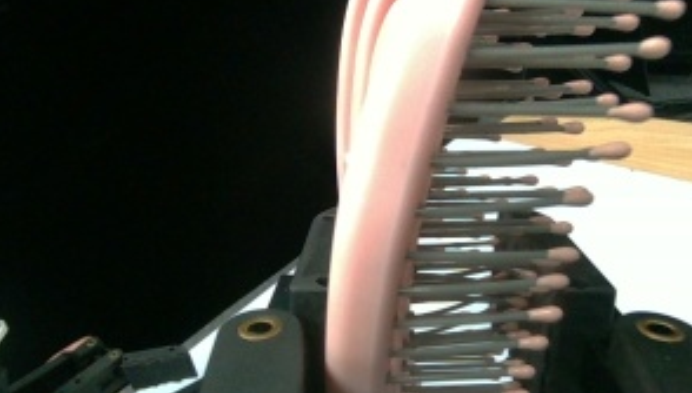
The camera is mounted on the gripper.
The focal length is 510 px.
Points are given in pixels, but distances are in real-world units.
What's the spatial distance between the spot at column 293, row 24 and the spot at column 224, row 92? 0.210 meters.
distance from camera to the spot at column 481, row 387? 0.075 meters.
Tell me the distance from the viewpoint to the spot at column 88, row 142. 1.006 meters.
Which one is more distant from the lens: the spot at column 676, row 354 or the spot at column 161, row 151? The spot at column 161, row 151.
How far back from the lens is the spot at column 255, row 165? 1.185 meters.
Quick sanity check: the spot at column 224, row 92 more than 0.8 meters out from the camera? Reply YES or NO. YES.
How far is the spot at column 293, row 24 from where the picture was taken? 1.134 meters.
